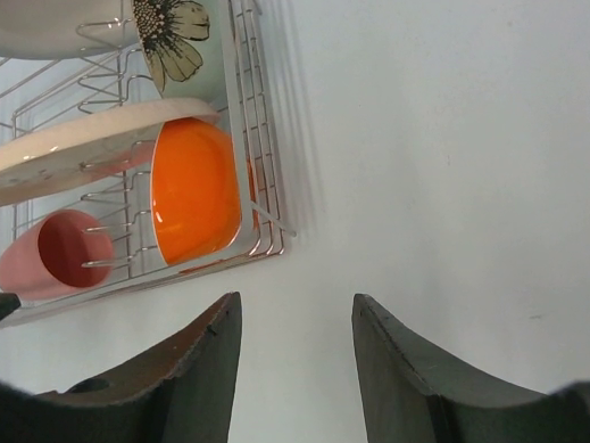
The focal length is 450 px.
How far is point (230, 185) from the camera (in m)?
0.292
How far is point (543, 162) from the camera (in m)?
0.299
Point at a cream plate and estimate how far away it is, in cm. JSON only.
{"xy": [68, 148], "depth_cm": 24.8}
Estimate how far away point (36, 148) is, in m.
0.246
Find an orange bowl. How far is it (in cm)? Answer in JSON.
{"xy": [194, 187], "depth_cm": 28.0}
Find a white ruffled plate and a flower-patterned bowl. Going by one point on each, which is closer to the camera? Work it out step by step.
White ruffled plate: pixel (34, 11), depth ≈ 36.3 cm
Flower-patterned bowl: pixel (175, 29), depth ≈ 31.0 cm
Compare the depths: 31.0 < 36.3
Closer to the camera: flower-patterned bowl
